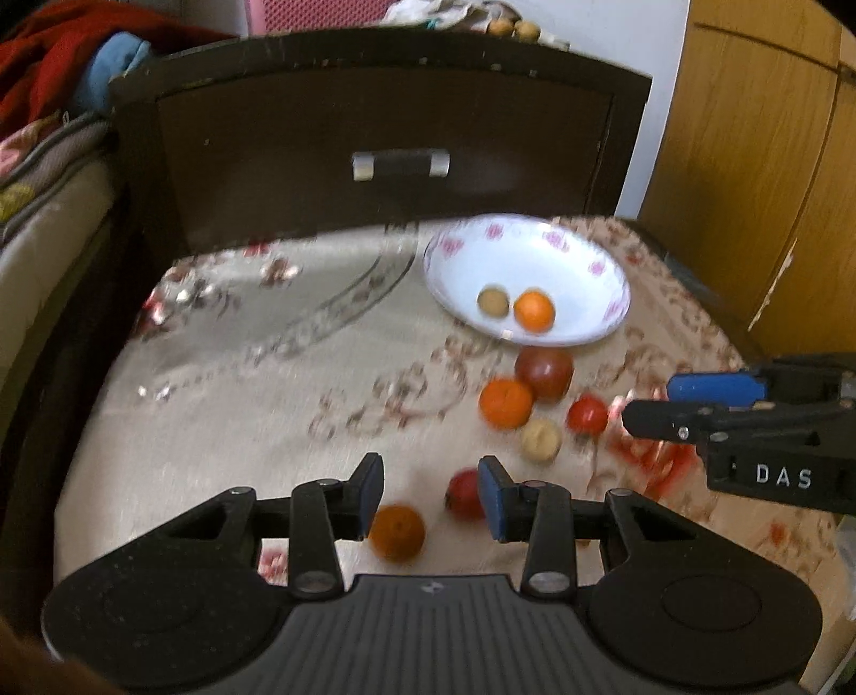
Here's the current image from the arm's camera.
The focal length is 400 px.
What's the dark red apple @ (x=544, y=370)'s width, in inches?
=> 1.6 in
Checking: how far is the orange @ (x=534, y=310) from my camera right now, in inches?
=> 11.4 in
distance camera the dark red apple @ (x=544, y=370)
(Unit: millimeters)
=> 258 mm
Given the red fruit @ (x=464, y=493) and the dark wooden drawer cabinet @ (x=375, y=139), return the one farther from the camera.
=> the dark wooden drawer cabinet
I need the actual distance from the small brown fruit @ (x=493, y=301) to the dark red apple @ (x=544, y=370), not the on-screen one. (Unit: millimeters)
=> 80 mm
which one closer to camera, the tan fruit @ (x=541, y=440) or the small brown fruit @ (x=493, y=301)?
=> the tan fruit
